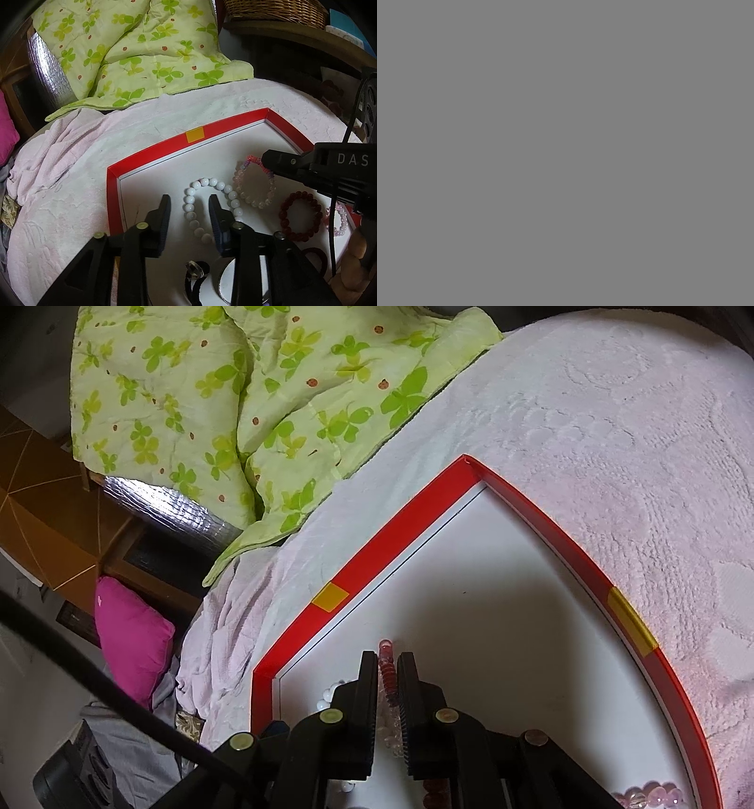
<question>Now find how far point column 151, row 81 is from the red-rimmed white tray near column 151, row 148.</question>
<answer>35.6 cm</answer>
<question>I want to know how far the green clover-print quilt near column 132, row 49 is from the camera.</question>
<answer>40.2 cm</answer>
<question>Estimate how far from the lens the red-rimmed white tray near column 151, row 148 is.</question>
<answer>18.0 cm</answer>
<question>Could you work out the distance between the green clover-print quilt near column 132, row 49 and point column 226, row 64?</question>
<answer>36.7 cm</answer>
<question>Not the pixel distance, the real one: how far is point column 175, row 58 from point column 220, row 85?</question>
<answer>22.9 cm</answer>
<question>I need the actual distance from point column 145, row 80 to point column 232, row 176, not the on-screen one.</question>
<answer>44.1 cm</answer>
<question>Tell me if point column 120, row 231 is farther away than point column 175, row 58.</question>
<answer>No</answer>
